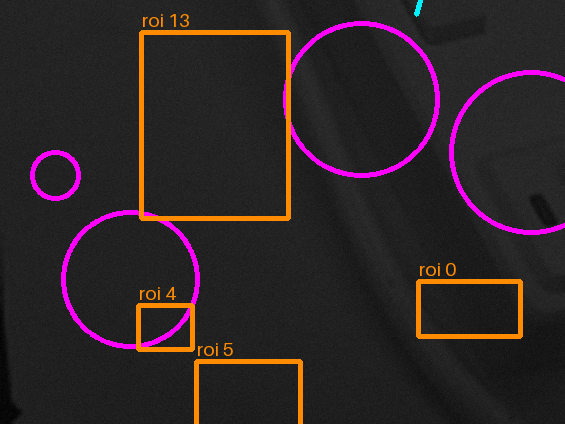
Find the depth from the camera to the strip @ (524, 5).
I'd estimate 18.0 cm.

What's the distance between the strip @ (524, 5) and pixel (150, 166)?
Estimated: 8.8 cm.

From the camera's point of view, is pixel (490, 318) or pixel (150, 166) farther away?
Pixel (150, 166).

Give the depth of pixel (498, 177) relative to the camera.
About 15.3 cm.

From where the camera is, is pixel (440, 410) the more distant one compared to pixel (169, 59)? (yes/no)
No.

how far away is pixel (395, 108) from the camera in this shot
Estimated at 17.1 cm.

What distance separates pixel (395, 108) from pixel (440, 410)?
Around 6.1 cm, point to point.

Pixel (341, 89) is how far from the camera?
Roughly 19.5 cm.

